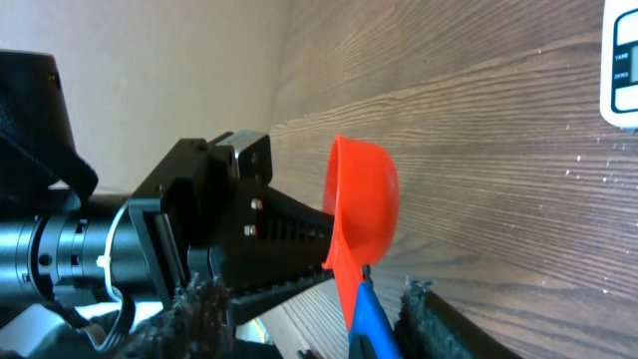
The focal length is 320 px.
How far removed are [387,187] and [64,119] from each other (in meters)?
0.159

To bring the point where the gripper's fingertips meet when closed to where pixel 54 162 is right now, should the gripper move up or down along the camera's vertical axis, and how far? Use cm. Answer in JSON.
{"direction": "up", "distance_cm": 4.2}

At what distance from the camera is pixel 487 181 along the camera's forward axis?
26.0cm

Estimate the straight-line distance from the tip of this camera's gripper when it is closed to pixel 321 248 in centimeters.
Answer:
6.2

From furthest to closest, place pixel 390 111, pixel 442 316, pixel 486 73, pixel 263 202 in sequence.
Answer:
pixel 390 111
pixel 486 73
pixel 263 202
pixel 442 316

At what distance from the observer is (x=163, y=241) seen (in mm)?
133

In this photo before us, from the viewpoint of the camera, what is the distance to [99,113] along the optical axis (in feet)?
2.113

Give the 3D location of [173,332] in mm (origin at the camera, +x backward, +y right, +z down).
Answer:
(-63, -28, 30)

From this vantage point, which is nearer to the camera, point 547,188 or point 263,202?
point 263,202

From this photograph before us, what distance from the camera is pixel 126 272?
0.475ft

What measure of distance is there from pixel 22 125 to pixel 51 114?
0.53 inches

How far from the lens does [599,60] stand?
204mm

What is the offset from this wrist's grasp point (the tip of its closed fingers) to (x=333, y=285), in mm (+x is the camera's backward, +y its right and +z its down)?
(-346, 23, 112)

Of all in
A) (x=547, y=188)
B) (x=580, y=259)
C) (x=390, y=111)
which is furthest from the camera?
(x=390, y=111)

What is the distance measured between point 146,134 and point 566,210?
2.383 feet

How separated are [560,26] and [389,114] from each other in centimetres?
18.7

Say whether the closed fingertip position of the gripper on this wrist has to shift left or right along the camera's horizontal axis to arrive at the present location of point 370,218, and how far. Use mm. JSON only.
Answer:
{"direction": "right", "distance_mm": 23}

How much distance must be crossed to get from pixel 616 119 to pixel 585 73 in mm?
47

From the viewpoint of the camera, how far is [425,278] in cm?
30.0

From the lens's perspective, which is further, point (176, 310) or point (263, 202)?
point (263, 202)

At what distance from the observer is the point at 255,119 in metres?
0.809

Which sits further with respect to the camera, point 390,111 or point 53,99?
point 390,111

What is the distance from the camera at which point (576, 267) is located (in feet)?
0.646

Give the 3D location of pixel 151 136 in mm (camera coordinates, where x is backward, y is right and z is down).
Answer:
(-696, -357, -90)

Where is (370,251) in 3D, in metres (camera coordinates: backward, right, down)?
(-0.139, 0.023, 0.032)

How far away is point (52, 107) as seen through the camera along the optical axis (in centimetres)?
14.9

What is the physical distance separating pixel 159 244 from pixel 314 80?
53.6 cm
